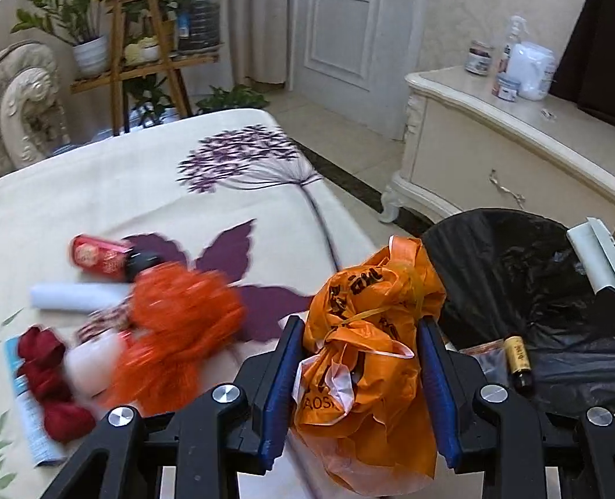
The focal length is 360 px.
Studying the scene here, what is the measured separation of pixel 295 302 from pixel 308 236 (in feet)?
0.179

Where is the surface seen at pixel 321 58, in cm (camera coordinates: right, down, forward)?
(4.8, -106.2, 180.2)

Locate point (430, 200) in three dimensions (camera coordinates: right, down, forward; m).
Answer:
(0.362, -0.145, 1.015)

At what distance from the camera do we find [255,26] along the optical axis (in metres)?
1.781

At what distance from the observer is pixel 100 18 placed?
3.113 feet

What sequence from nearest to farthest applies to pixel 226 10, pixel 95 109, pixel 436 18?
pixel 436 18 < pixel 95 109 < pixel 226 10

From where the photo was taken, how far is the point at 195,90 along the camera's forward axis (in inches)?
60.28

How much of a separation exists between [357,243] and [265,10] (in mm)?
2035

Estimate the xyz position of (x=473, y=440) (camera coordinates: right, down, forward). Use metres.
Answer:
(0.033, 0.040, 0.061)

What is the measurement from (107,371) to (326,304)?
0.406 feet

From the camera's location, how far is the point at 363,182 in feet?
4.624

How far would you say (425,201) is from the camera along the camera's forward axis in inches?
40.40

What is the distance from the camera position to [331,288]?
4.27 inches

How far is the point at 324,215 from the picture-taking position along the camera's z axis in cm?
25.3

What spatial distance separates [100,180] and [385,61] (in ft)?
5.072

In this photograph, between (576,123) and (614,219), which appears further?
(576,123)

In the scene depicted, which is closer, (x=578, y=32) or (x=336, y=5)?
(x=578, y=32)

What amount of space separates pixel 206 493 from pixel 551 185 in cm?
86.6

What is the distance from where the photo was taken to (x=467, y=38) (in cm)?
114.3

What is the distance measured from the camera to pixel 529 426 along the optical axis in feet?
0.188

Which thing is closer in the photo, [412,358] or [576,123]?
[412,358]

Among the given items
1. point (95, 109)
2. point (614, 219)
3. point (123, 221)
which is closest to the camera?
point (123, 221)

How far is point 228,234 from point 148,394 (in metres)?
0.127
